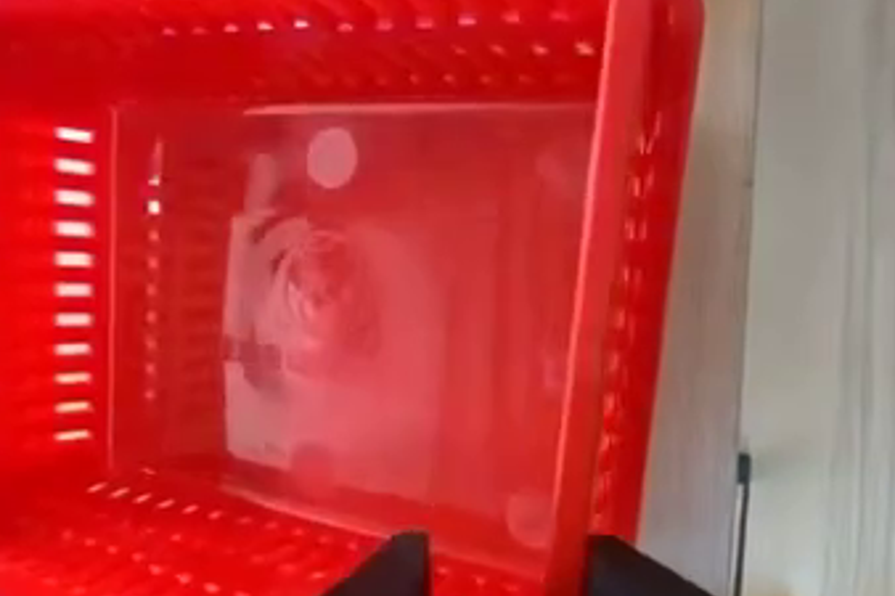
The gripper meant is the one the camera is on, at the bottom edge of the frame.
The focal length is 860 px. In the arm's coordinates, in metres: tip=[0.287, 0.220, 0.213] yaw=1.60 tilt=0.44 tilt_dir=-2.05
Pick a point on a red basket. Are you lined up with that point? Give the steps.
Red basket: pixel (252, 340)
Spot straight below the gripper: (705, 400)
Error right in the picture ≈ -0.090 m
Error up in the picture ≈ 0.026 m
Picture right, in the arm's axes = (cos(yaw), sin(yaw)) = (cos(1.60), sin(1.60)) = (-0.029, 1.000)
Picture up, in the arm's axes = (-sin(yaw), cos(yaw)) = (-1.000, -0.029)
Move = error right · picture right + error up · picture up = -0.090 · (-0.029, 1.000) + 0.026 · (-1.000, -0.029) = (-0.023, -0.091) m
Goal = tip + move = (0.287, 0.220) + (-0.023, -0.091) = (0.264, 0.129) m
Length of the move = √((-0.023)² + (-0.091)²) = 0.094 m
Lined up (within 0.02 m)? 0.094 ≥ 0.02, so no
